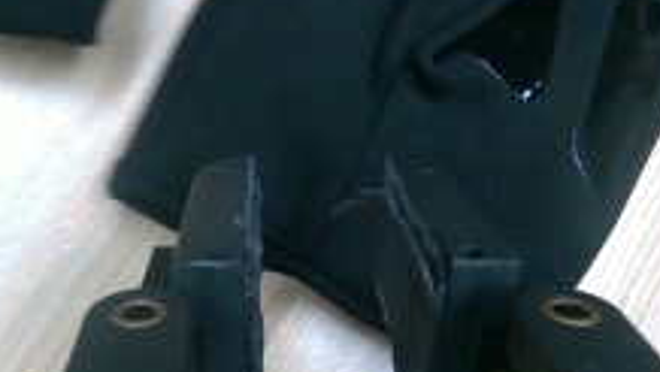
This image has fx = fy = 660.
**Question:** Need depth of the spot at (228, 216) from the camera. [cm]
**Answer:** That's 9.0 cm.

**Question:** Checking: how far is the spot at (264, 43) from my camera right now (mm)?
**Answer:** Roughly 140 mm from the viewpoint.

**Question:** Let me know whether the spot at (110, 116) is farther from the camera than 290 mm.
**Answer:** No.

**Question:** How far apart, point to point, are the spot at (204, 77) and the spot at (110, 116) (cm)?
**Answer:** Straight line: 2.1 cm.

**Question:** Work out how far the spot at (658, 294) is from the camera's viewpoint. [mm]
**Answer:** Maybe 159 mm.

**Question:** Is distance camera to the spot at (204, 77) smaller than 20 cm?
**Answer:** Yes.

